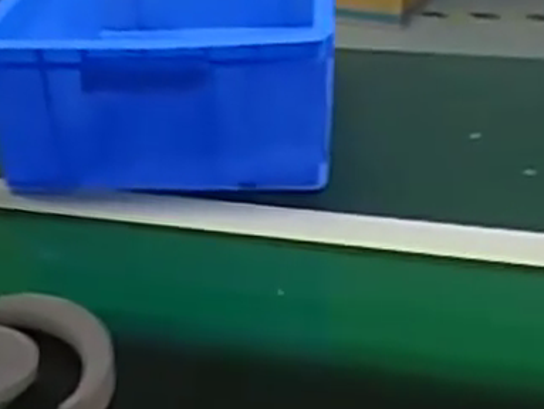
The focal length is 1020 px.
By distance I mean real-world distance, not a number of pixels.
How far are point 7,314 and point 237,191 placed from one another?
0.808 ft

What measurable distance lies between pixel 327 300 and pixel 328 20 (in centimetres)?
28.0

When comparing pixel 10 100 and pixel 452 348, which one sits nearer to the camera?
pixel 10 100

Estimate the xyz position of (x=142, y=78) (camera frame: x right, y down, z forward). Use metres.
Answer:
(-0.105, -0.102, 0.825)

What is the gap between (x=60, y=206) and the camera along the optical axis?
907 millimetres

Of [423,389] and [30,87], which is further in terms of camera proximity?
[423,389]

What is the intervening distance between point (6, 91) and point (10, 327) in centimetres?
21.9

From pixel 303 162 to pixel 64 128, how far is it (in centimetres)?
20.5

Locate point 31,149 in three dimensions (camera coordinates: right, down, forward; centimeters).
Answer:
(-20.5, -4.7, 86.0)

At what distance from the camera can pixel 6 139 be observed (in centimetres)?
85.6

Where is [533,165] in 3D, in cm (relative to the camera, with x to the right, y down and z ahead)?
(22.8, -3.5, 91.9)

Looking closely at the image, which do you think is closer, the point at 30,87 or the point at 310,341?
the point at 30,87

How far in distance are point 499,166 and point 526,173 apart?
0.029 m

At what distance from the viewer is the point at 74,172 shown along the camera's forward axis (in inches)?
34.62

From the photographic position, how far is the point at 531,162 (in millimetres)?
922

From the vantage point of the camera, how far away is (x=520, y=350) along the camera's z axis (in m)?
0.935

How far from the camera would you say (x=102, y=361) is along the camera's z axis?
0.673 meters

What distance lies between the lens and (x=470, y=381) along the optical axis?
3.118 feet

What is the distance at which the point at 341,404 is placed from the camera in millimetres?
969

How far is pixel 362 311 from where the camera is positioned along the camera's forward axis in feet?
3.184

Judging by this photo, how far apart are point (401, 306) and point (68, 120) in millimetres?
352
